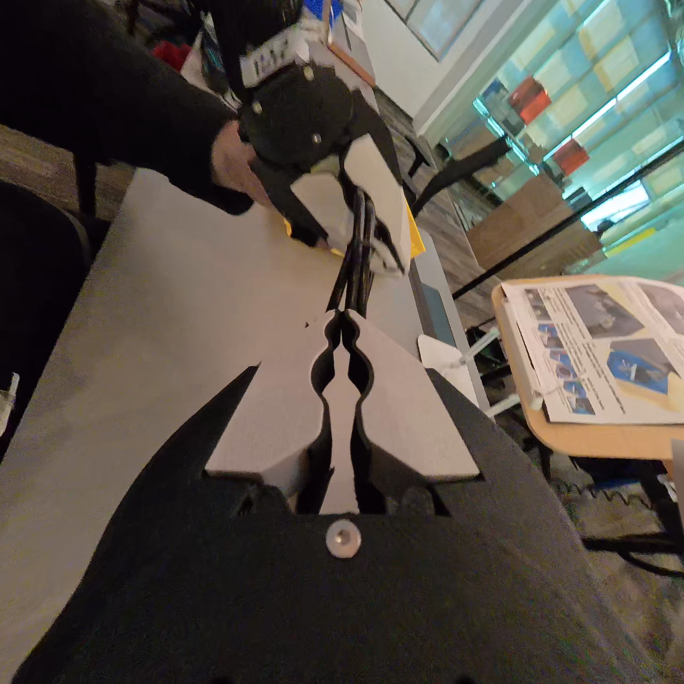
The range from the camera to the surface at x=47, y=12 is 0.2 meters.
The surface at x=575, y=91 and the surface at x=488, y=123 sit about 1.5 meters from each other.
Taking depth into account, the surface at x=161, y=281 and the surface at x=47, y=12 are 0.2 meters apart.
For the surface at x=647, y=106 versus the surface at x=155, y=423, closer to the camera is the surface at x=155, y=423.
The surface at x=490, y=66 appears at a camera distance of 4.0 meters.
